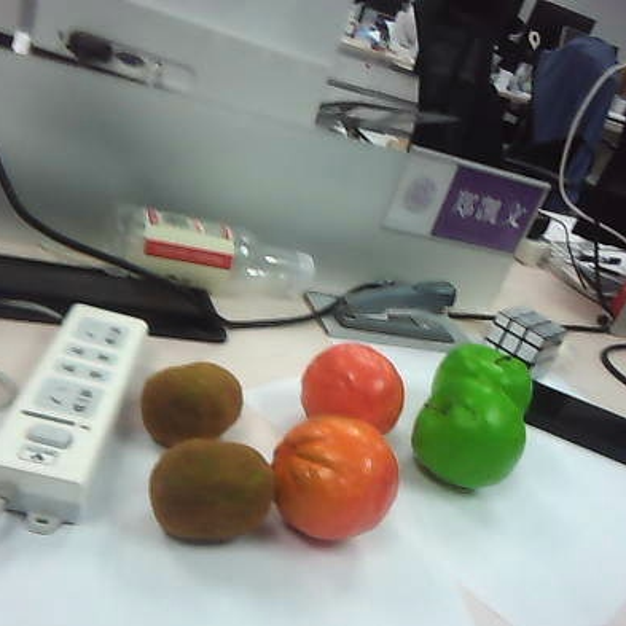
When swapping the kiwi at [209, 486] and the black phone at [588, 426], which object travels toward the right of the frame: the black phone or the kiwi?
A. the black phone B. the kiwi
B

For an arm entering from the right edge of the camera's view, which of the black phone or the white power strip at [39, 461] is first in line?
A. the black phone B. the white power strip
A

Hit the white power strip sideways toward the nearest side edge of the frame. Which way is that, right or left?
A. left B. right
A

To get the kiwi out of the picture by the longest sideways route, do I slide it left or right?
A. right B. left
A

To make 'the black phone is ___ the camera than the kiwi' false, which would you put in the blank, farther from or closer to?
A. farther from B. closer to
B

